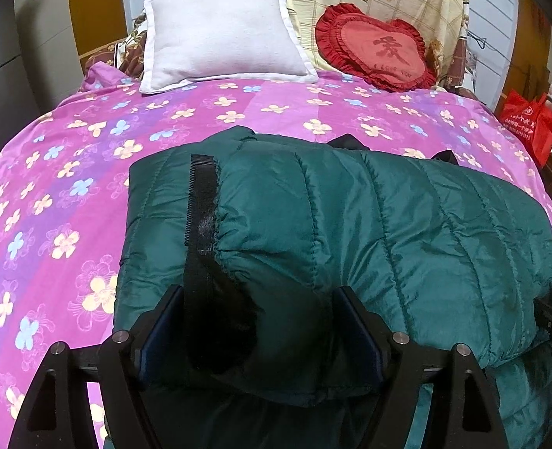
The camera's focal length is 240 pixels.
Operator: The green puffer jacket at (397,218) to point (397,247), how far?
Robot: 1.7 cm
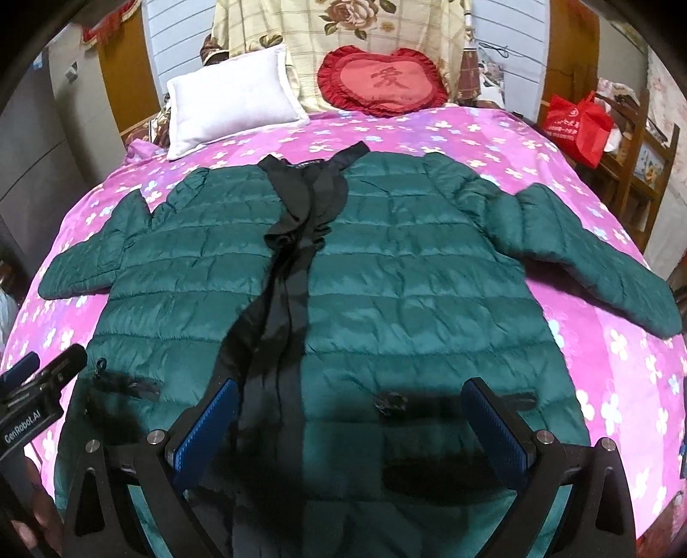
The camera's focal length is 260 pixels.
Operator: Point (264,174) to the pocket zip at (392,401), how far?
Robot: 34.4 cm
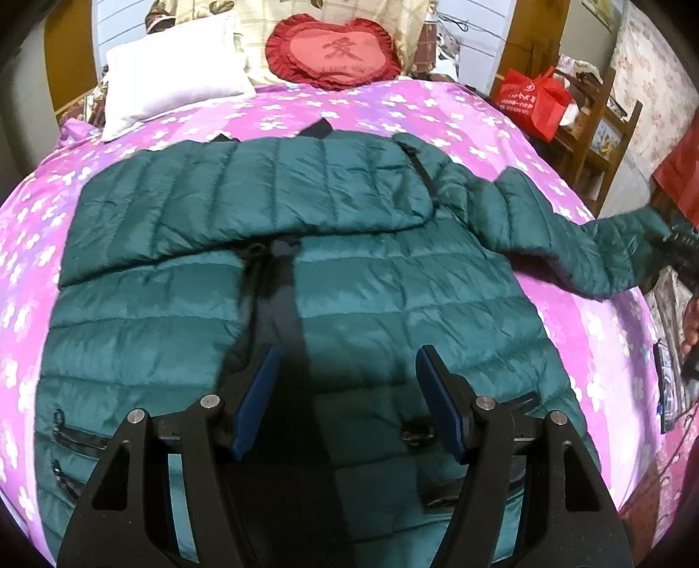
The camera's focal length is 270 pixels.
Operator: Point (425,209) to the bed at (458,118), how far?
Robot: 52.6 cm
